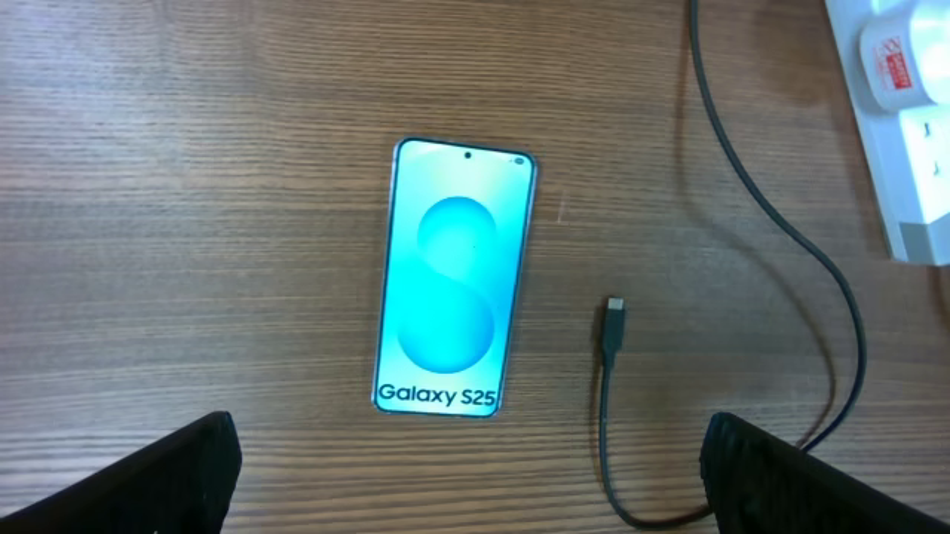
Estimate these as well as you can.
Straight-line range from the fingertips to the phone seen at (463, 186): 164 mm.
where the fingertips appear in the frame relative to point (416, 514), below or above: Above.
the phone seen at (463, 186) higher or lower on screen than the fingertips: Higher.
